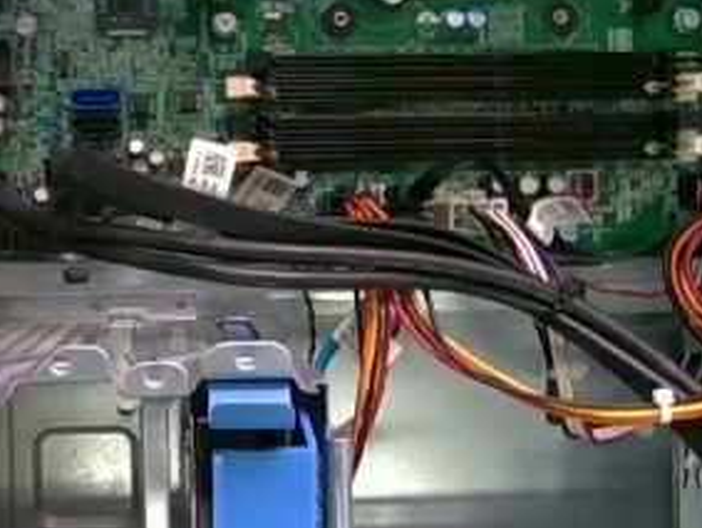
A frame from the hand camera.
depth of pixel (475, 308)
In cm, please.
36.2
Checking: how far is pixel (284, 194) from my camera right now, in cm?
27.5
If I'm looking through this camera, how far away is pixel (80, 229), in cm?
26.6
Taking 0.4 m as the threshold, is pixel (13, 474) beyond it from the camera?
Nope.
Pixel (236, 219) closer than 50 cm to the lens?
Yep.
